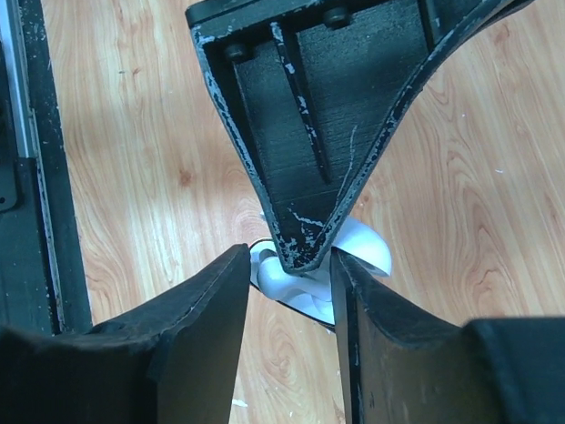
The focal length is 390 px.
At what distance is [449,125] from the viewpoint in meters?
0.371

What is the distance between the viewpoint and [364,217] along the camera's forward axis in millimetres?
365

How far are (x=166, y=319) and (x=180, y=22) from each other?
419 mm

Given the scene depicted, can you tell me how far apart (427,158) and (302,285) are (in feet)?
0.894

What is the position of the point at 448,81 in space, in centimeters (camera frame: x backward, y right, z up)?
(-37.9, 16.6, 13.1)

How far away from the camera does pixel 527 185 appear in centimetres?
35.3

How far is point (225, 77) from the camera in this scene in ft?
0.370

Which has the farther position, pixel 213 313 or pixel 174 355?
pixel 213 313

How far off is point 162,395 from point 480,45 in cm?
43.6

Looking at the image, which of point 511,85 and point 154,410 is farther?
point 511,85

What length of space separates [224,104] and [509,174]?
338 millimetres

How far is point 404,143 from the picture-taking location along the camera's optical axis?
37.3 cm

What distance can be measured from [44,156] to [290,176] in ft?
1.271

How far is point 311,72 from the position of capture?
0.112 metres

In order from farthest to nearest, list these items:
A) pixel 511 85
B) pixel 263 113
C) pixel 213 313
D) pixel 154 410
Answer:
1. pixel 511 85
2. pixel 263 113
3. pixel 213 313
4. pixel 154 410

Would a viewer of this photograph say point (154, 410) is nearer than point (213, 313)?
Yes

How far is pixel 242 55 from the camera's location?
11.0 cm

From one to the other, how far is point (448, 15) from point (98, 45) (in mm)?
433

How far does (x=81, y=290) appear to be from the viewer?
0.387m

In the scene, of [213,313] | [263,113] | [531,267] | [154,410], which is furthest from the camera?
[531,267]

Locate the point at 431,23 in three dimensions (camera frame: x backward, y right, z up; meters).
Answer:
(-0.094, 0.037, 0.047)

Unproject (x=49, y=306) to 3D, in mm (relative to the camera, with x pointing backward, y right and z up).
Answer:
(-385, -222, -90)

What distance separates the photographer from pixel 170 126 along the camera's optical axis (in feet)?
1.323
